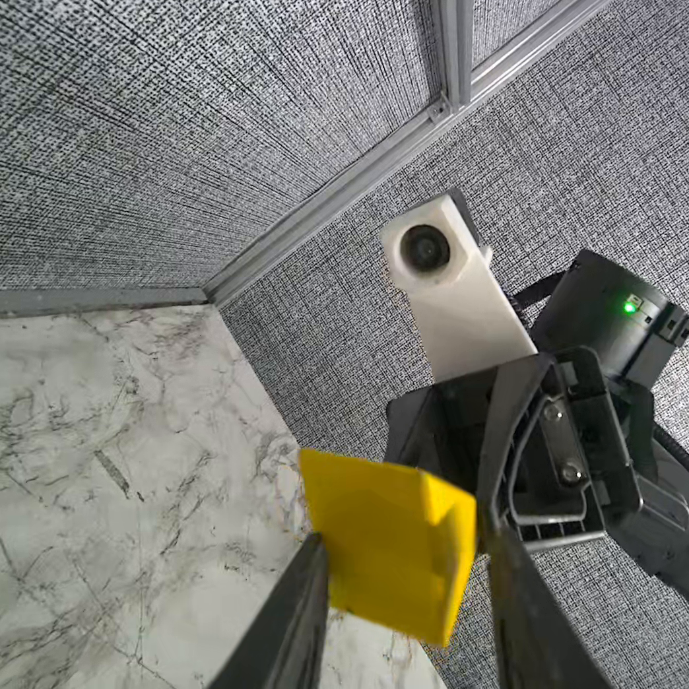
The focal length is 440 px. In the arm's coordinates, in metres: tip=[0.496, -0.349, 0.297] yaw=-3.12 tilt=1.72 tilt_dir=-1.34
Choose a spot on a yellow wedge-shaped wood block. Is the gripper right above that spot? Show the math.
Yellow wedge-shaped wood block: pixel (396, 522)
Where the gripper would land: (403, 560)
Offset right in the image ≈ -0.012 m
Offset up in the image ≈ -0.007 m, after correcting for the viewing angle (in raw pixels, the point is above the landing spot)
Image right, in the arm's axes = (cos(yaw), sin(yaw)) = (cos(-3.12), sin(-3.12)) = (-1.000, -0.022)
Image up, in the arm's axes = (-sin(yaw), cos(yaw)) = (0.022, -1.000)
Move = offset right · image right + offset up · image up = -0.012 · (-1.000, -0.022) + (-0.007) · (0.022, -1.000) = (0.012, 0.007) m
New position = tip + move = (0.496, -0.349) + (0.012, 0.007) = (0.508, -0.342) m
Length of the move = √(0.012² + 0.007²) = 0.014 m
Lined up (within 0.02 m)? 0.014 < 0.02, so yes
